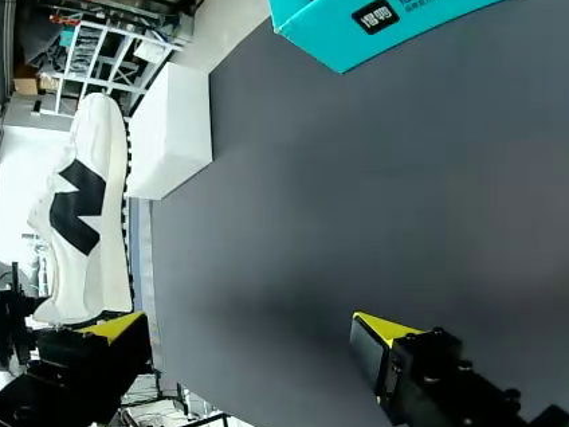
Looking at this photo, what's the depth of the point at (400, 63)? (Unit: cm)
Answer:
about 36.7 centimetres
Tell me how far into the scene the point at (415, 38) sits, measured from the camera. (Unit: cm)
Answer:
about 34.5 centimetres
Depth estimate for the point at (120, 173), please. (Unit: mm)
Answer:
about 267 millimetres
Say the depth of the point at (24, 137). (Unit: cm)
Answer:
about 312.1 centimetres
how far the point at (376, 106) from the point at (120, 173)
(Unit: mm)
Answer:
about 368 millimetres
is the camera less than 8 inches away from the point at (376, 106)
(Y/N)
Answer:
N
